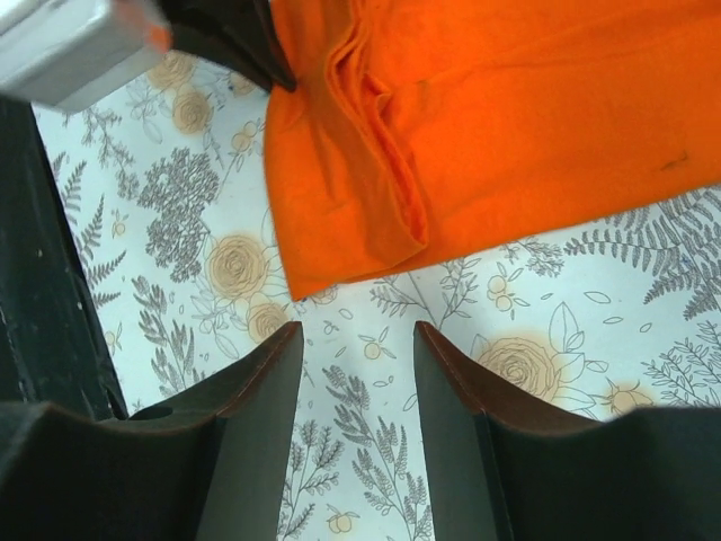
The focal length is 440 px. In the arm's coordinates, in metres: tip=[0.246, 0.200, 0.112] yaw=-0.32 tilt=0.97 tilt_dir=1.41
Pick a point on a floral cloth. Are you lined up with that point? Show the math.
Floral cloth: at (597, 315)
Going straight down, the gripper lands at: (401, 323)
Error right in the picture ≈ 0.100 m
Error up in the picture ≈ 0.005 m
Picture right, in the arm's axes = (cos(yaw), sin(yaw)) = (cos(-0.32), sin(-0.32)) = (0.949, -0.315)
Picture up, in the arm's axes = (-sin(yaw), cos(yaw)) = (0.315, 0.949)
Move = error right × picture right + error up × picture up = 0.100 × (0.949, -0.315) + 0.005 × (0.315, 0.949) = (0.096, -0.027) m
New position = tip + move = (0.246, 0.200) + (0.096, -0.027) = (0.342, 0.173) m
Length of the move = √(0.096² + (-0.027)²) = 0.100 m
Lined up (within 0.02 m)? 0.100 ≥ 0.02, so no
